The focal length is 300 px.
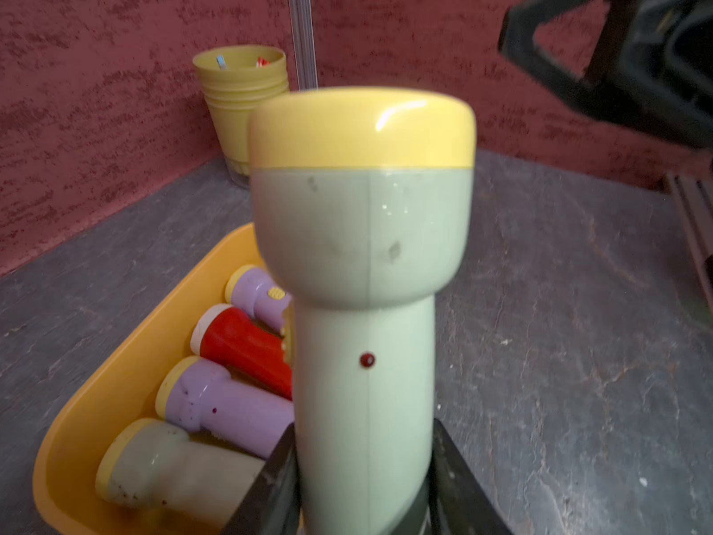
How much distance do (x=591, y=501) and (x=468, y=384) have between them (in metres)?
0.10

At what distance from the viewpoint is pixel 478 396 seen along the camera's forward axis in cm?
25.5

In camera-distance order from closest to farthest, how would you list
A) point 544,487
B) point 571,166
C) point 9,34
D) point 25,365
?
point 544,487
point 25,365
point 9,34
point 571,166

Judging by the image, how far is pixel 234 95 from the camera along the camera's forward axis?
372mm

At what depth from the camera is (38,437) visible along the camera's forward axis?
9.42 inches

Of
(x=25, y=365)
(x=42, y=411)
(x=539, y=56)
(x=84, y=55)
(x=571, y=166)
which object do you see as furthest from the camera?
(x=571, y=166)

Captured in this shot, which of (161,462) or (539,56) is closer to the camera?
(539,56)

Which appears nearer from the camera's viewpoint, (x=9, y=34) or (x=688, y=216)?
(x=9, y=34)

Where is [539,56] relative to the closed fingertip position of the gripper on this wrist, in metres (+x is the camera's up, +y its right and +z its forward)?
(0.136, 0.077, 0.032)

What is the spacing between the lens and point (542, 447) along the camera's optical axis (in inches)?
9.03

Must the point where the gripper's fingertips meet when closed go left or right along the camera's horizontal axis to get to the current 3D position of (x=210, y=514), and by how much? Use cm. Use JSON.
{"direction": "left", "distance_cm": 8.7}

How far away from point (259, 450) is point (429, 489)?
15.9 cm

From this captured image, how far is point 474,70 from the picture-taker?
0.55 m

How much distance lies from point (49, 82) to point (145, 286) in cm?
24.9

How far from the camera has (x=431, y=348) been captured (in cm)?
6.4

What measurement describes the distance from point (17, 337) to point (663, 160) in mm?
895

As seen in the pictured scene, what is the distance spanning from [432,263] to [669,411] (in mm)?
335

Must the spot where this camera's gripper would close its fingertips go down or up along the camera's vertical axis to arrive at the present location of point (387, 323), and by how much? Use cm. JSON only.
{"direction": "up", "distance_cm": 4.0}

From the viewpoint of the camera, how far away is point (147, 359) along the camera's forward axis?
23.0 cm

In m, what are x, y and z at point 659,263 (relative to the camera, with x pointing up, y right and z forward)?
(0.005, 0.373, 0.359)

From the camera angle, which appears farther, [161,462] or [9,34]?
[9,34]

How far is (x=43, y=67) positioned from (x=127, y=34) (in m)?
0.11

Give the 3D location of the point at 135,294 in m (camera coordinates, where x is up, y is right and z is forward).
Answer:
(-0.028, -0.241, 0.334)

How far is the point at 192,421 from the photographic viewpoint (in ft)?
0.69

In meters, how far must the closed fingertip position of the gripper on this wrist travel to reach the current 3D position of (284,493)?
0.03

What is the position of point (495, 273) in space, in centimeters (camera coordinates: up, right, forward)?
(-0.6, 16.5, 35.2)

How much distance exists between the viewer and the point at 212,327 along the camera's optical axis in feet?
0.81
